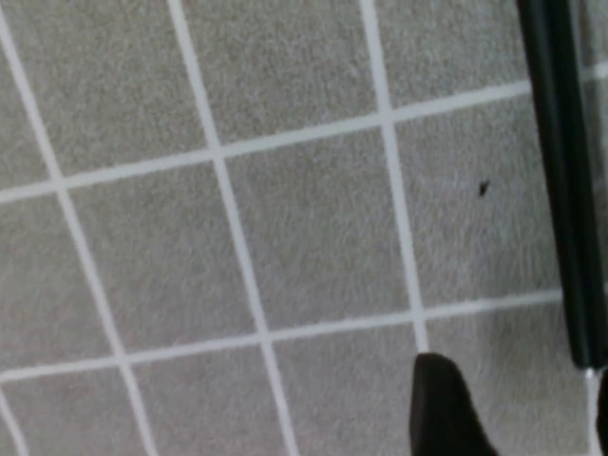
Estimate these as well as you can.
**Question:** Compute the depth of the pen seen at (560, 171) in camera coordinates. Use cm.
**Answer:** 11.7

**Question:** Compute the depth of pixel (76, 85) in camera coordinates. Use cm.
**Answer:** 12.0

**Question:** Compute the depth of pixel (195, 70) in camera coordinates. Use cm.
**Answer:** 11.9

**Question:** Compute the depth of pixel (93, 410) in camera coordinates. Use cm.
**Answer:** 14.3

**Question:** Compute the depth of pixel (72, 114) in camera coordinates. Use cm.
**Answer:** 12.2

